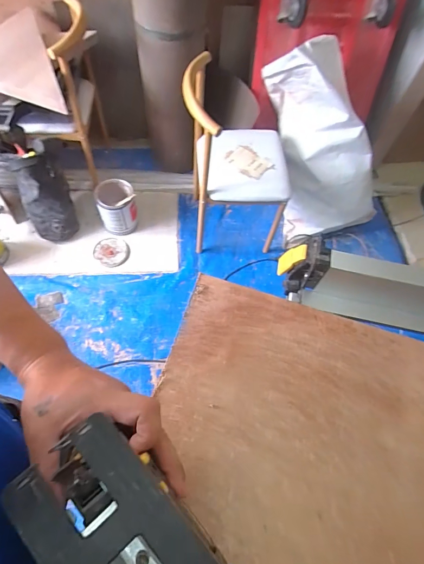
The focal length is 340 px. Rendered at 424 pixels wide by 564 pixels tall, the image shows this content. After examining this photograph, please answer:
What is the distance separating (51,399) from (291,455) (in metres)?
0.292

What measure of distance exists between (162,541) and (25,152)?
4.914ft

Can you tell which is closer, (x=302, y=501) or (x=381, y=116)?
(x=302, y=501)

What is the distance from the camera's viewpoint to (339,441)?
428 millimetres

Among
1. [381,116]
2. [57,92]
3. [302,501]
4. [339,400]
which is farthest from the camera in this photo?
[381,116]

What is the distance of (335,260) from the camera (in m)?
0.481

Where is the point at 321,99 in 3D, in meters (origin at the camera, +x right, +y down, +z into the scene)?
(0.406, -0.677, 1.250)

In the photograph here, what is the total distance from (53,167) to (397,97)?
1488mm

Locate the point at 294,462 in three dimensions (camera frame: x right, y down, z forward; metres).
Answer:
(0.102, 0.222, 0.414)

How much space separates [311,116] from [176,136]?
0.655 m

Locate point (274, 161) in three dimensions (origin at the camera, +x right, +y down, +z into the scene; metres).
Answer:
(0.238, -0.461, 1.281)

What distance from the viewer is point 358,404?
1.477 ft

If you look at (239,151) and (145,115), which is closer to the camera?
(239,151)

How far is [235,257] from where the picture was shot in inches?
62.17

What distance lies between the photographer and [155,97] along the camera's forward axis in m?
1.507

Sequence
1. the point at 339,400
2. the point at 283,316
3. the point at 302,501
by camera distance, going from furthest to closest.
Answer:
the point at 283,316 > the point at 339,400 > the point at 302,501

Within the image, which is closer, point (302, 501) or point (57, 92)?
point (302, 501)

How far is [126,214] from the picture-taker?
4.961 feet

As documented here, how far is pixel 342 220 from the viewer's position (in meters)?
1.505

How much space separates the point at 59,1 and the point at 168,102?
531 millimetres

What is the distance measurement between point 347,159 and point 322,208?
22.6 cm

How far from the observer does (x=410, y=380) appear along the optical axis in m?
0.468

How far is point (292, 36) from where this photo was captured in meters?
1.367
